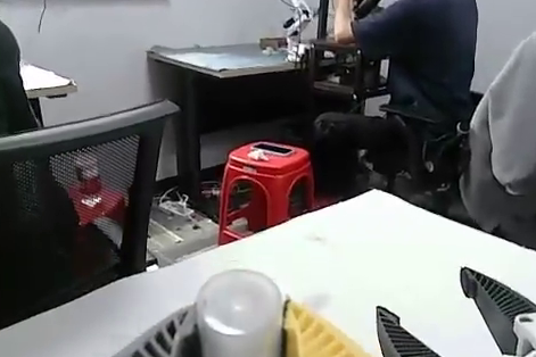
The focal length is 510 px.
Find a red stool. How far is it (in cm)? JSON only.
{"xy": [274, 167], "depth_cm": 177.6}
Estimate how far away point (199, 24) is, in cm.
239.4
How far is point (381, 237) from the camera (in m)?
0.687
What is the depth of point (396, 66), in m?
1.867
